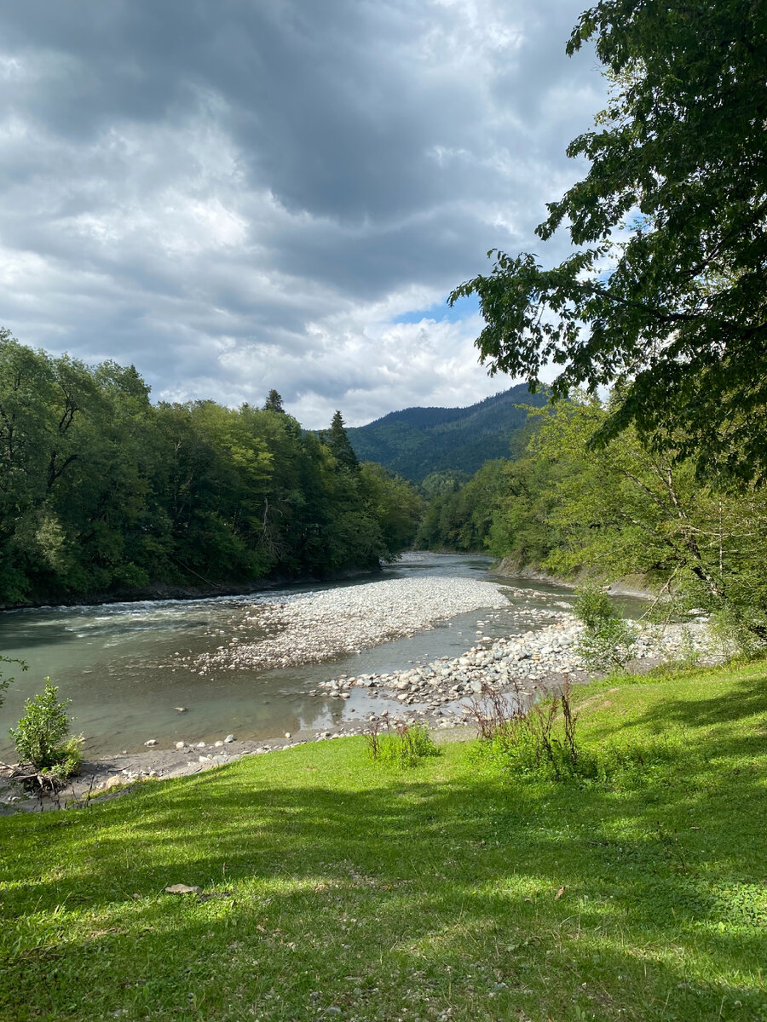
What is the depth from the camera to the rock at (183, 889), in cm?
476.2
